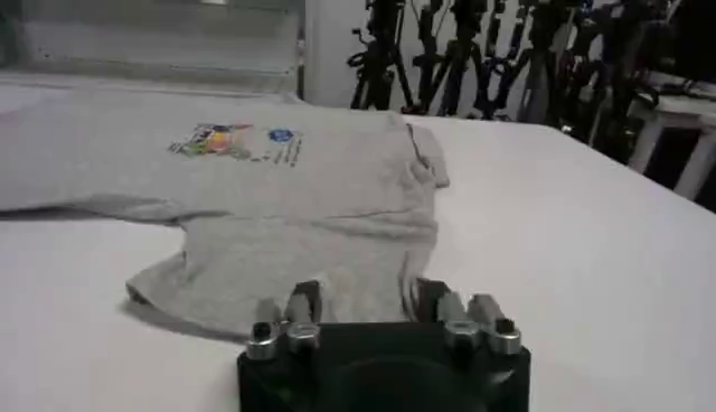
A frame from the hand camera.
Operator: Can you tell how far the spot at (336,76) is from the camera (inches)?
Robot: 60.2 in
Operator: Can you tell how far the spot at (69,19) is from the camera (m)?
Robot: 1.212 m
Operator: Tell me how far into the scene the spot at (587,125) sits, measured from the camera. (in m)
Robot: 1.256 m
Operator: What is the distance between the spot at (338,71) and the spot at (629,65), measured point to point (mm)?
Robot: 1018 mm
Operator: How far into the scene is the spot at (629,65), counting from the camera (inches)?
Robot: 46.0 in
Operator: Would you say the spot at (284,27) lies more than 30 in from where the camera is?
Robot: yes
